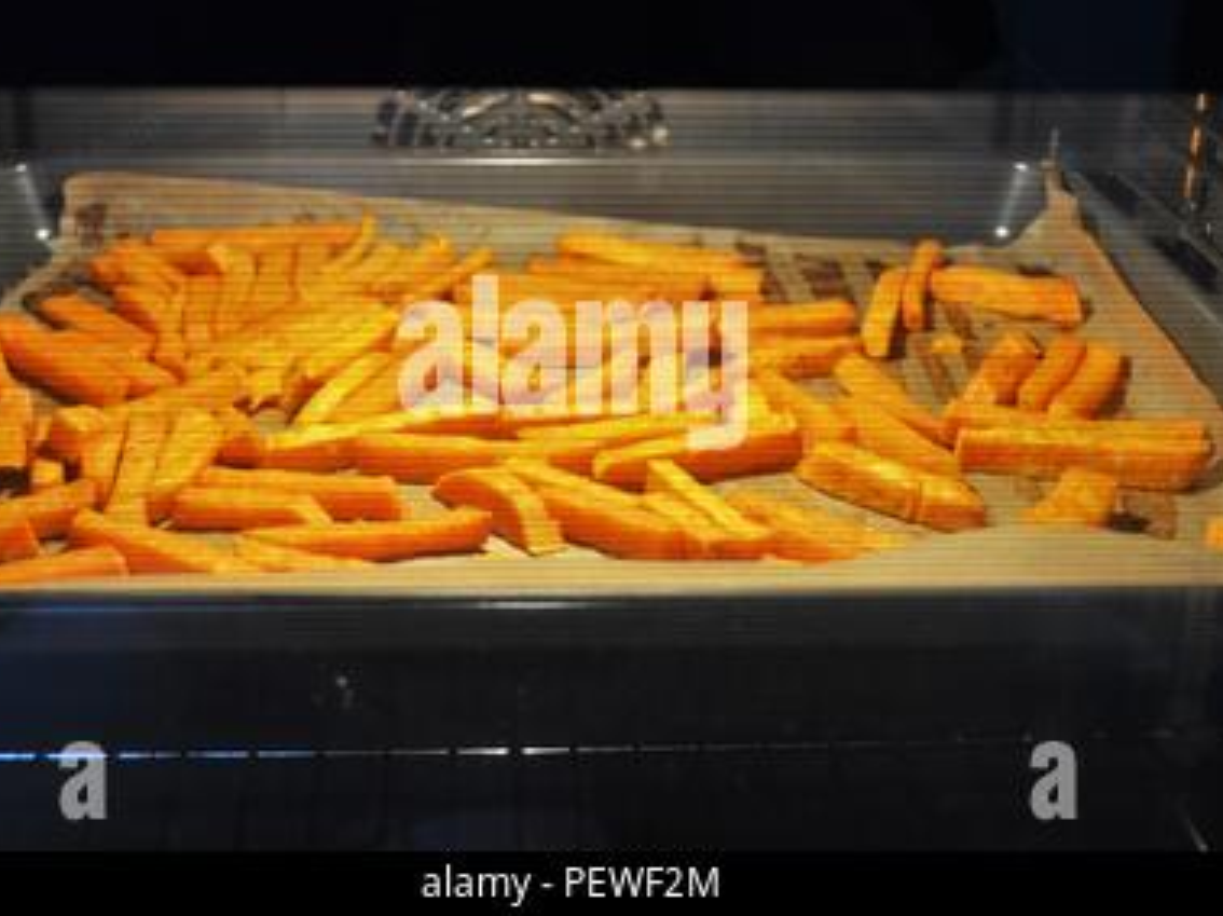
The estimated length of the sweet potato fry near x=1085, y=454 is 3 in.
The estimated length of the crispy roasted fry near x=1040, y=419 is 3 in.
